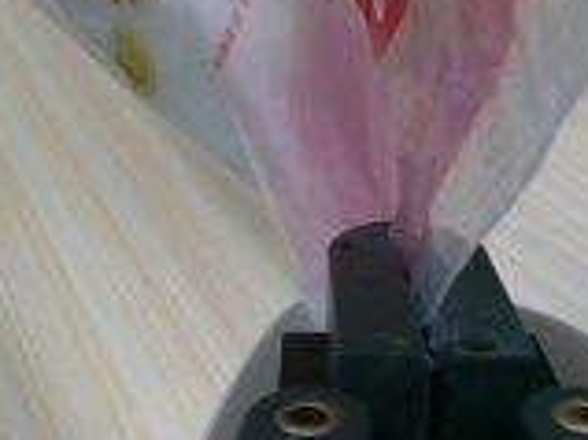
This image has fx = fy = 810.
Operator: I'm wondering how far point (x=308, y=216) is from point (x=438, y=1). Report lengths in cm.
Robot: 5.7 cm
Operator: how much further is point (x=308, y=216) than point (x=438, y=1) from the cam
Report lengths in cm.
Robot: 5.0 cm
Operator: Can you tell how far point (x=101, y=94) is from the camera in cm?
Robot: 41.2 cm
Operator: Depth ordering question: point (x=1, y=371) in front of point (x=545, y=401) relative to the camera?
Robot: no
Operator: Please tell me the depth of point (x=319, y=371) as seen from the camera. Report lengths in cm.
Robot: 9.0 cm
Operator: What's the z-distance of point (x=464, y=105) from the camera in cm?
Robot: 8.8 cm
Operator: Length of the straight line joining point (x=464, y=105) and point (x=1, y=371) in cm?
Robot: 25.0 cm
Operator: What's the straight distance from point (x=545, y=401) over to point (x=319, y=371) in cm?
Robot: 2.6 cm
